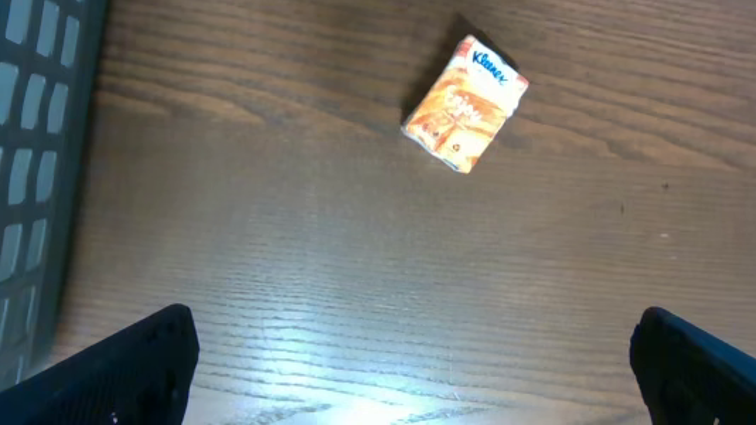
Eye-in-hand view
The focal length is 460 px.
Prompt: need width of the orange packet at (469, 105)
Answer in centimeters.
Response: Just about 5.1 cm.

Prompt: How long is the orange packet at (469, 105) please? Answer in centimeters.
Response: About 7.6 cm, I think.

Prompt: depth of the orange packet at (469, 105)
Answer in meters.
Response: It's roughly 0.290 m from the lens.

